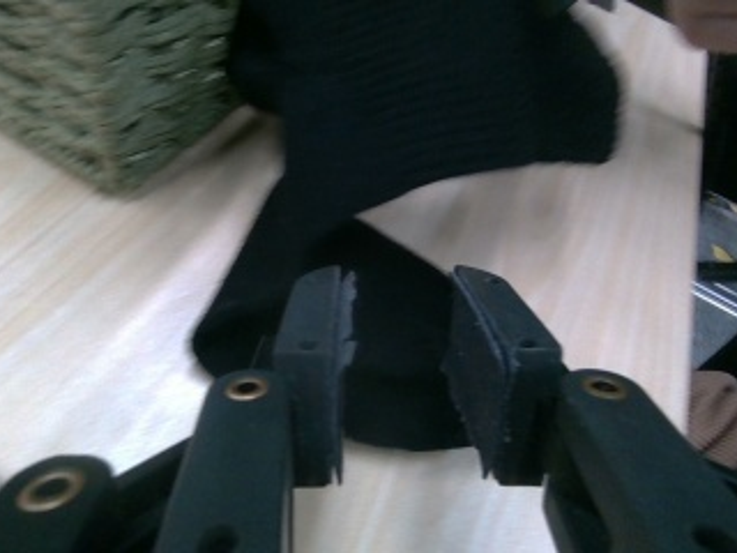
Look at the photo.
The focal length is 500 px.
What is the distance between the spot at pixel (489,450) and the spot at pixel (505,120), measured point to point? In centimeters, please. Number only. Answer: 9
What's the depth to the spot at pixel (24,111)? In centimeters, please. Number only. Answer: 15
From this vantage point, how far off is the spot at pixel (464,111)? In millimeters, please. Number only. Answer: 129
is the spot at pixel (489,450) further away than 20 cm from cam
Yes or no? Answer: no
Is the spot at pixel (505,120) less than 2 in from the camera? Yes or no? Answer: no
